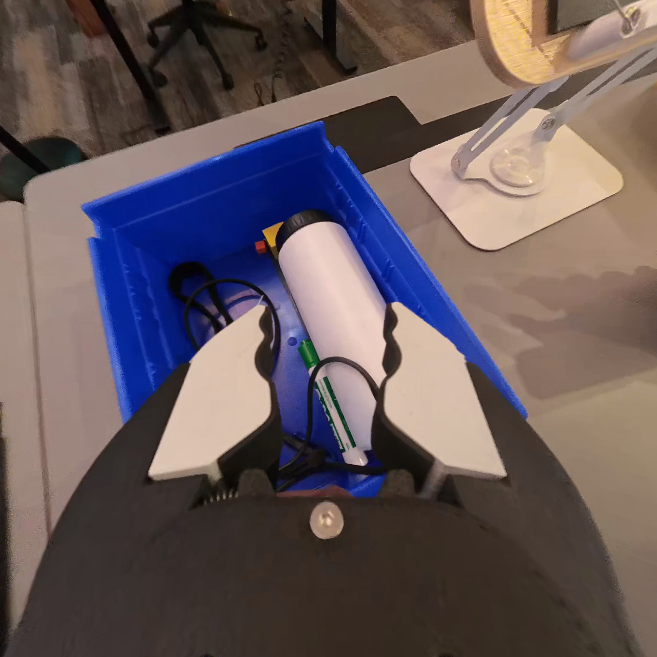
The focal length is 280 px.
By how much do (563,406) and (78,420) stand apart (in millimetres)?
461

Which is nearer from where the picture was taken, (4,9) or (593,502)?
(593,502)

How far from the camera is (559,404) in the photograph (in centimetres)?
25.6

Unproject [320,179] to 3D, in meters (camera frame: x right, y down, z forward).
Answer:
(-0.008, -0.152, 0.282)

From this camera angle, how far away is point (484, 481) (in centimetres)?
5.9

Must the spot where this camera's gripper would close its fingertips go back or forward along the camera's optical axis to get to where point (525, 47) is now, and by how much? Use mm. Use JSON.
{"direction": "forward", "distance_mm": 20}

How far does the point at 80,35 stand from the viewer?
1681mm

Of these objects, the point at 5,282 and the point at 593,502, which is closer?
the point at 593,502

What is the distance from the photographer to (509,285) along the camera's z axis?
298 millimetres

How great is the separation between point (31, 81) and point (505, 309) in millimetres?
2607

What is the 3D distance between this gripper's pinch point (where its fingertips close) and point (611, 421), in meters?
0.294

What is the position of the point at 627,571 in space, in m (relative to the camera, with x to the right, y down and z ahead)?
(0.231, 0.188, 0.213)

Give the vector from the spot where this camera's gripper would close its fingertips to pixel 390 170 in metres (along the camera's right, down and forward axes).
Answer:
(0.080, -0.195, 0.215)

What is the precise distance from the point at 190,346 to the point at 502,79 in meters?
0.316

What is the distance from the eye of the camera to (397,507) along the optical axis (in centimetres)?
5.1

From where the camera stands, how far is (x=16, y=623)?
0.713 ft

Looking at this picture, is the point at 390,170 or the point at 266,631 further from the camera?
the point at 390,170

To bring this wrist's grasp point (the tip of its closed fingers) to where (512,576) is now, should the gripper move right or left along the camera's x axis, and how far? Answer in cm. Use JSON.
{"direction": "right", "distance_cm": 2.8}

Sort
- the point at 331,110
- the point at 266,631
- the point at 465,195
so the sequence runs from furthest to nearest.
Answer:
the point at 331,110 > the point at 465,195 > the point at 266,631

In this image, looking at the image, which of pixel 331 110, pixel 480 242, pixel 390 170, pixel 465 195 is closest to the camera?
pixel 480 242

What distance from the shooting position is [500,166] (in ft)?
1.112

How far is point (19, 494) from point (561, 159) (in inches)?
27.14

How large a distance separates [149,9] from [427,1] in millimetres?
1771

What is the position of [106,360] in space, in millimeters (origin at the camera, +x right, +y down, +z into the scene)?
(-230, 33, 285)

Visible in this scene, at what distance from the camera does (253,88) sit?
1.480 meters

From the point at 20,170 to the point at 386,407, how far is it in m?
1.902

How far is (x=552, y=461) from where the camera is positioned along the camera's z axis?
6.2cm
